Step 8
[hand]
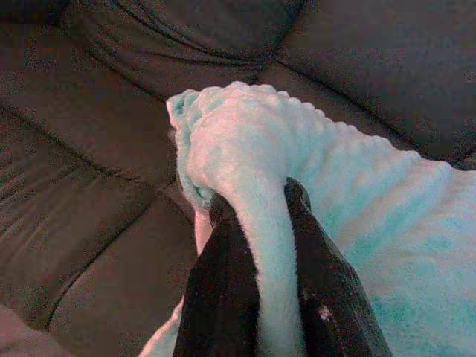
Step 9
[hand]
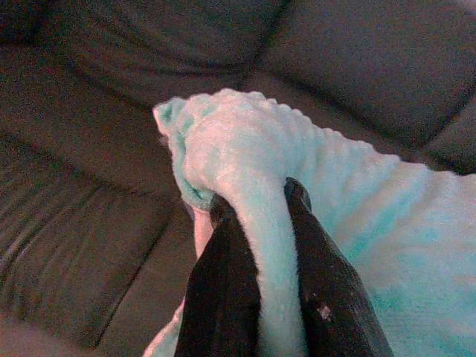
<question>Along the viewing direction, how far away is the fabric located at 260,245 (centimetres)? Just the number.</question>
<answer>6.2</answer>
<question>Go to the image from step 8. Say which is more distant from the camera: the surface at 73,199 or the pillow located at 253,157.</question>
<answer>surface at 73,199</answer>
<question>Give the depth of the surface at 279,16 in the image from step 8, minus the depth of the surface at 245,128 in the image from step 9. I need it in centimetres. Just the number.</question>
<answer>57.1</answer>
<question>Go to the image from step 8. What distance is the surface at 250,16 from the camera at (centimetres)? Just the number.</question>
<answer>65.7</answer>
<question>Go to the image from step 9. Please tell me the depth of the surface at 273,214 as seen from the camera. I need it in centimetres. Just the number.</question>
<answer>6.6</answer>
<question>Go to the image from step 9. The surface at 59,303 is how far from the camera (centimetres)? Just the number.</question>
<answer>40.9</answer>
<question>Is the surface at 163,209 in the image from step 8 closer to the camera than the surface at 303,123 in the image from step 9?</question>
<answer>nope</answer>
